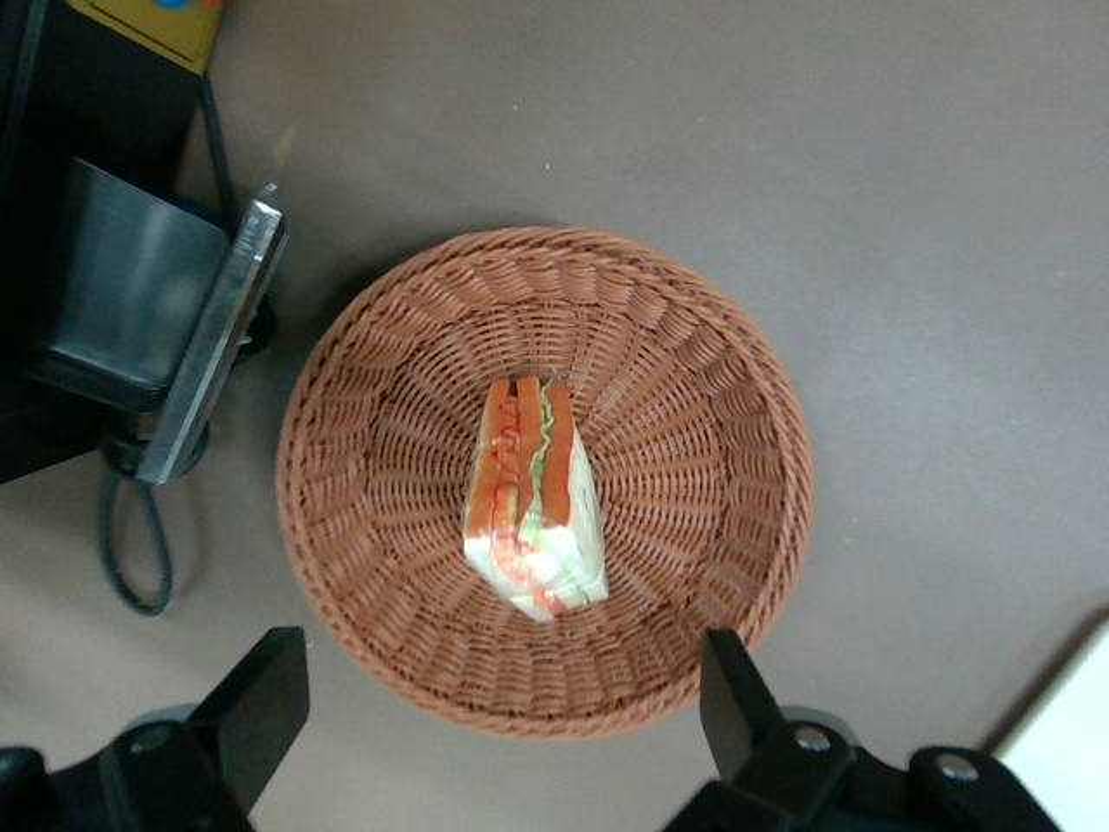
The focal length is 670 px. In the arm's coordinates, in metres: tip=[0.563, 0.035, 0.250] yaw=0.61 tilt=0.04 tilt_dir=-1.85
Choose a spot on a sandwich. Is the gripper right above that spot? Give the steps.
Sandwich: pixel (536, 500)
Spot straight below the gripper: (541, 477)
Error right in the picture ≈ -0.001 m
Error up in the picture ≈ -0.007 m
Picture right, in the arm's axes = (cos(yaw), sin(yaw)) = (cos(0.61), sin(0.61)) = (0.820, 0.573)
Picture up, in the arm's axes = (-sin(yaw), cos(yaw)) = (-0.573, 0.820)
Move = error right * picture right + error up * picture up = -0.001 * (0.820, 0.573) + (-0.007) * (-0.573, 0.820) = (0.003, -0.006) m
Target = tip + move = (0.563, 0.035) + (0.003, -0.006) = (0.566, 0.029) m
Length of the move = sqrt(0.003^2 + (-0.006)^2) = 0.007 m
Lined up (within 0.02 m)? 0.007 < 0.02, so yes
